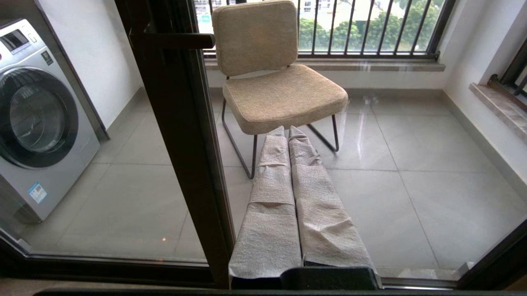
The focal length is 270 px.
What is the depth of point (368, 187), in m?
1.383
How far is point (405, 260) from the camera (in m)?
1.131
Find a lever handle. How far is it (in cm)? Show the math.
Location: (173, 40)
Opposite edges: (131, 40), (214, 41)
Size in pixels = √((214 − 131)² + (41 − 40)²) = 83 px
Real size ≈ 11.6 cm
Depth = focal length × real size / size in pixels = 270 × 11.6 / 83 = 37.7 cm
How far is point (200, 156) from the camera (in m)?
0.559
